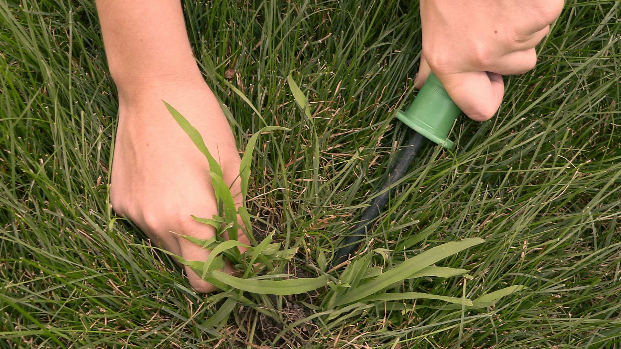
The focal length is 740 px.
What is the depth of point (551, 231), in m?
0.52
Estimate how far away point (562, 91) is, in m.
0.55
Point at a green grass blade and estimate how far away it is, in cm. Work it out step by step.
Position in the image: (407, 269)
Edge pixels: (336, 302), (482, 239)
Apparent size = √((482 − 336)² + (302 − 239)²) = 159 px
Physical size ≈ 9.8 cm
Distance from the camera = focal length × physical size ÷ apparent size = 740 × 9.8 ÷ 159 = 45.6 cm
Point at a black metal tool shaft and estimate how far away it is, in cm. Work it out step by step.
Position in the image: (380, 198)
Edge pixels: (336, 265), (420, 134)
Apparent size = √((420 − 336)² + (265 − 134)²) = 156 px
Physical size ≈ 10.8 cm
Distance from the camera = focal length × physical size ÷ apparent size = 740 × 10.8 ÷ 156 = 51.2 cm
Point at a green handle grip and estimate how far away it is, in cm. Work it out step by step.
Position in the image: (431, 112)
Edge pixels: (429, 74), (438, 143)
Apparent size = √((438 − 429)² + (143 − 74)²) = 70 px
Physical size ≈ 4.8 cm
Distance from the camera = focal length × physical size ÷ apparent size = 740 × 4.8 ÷ 70 = 50.7 cm
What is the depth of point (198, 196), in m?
0.46
